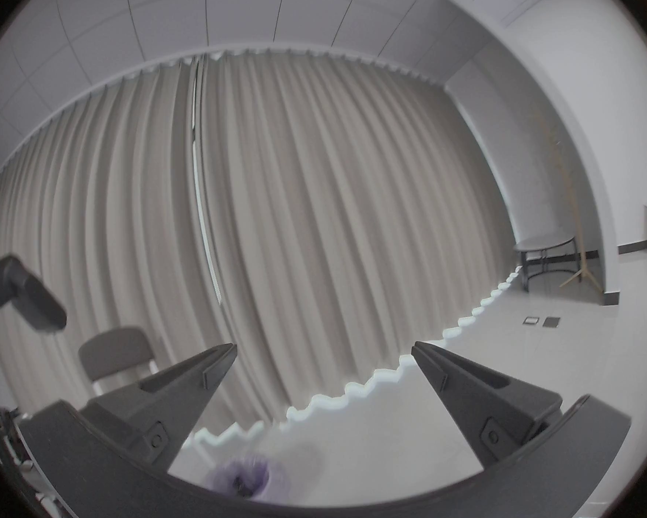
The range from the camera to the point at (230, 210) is 94.8 cm.
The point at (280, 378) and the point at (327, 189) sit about 113.2 cm from each other.
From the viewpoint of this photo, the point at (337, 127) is 117.4 cm away.
